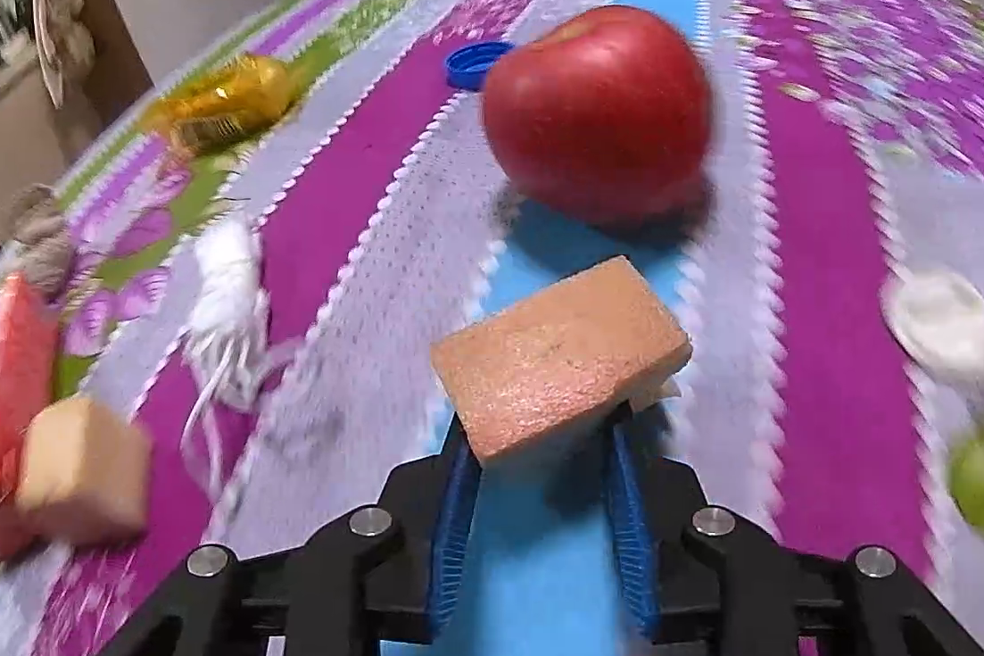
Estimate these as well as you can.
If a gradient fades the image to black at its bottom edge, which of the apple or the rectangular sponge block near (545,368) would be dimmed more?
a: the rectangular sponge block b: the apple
a
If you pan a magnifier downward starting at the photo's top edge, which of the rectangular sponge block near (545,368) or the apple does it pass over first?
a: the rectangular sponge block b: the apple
b
